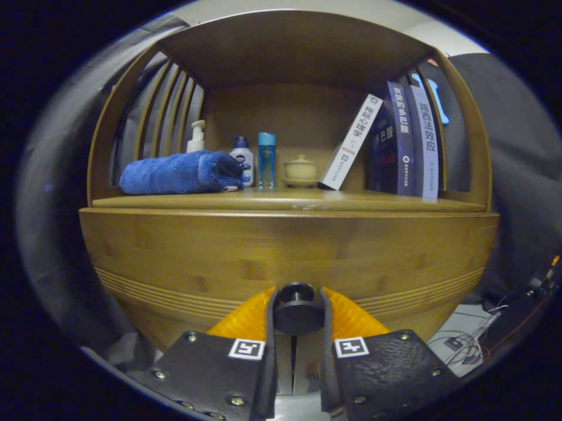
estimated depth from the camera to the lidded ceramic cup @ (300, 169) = 0.397 m
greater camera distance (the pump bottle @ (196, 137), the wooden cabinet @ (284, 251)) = the pump bottle
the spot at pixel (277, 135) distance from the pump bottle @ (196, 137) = 0.214 m
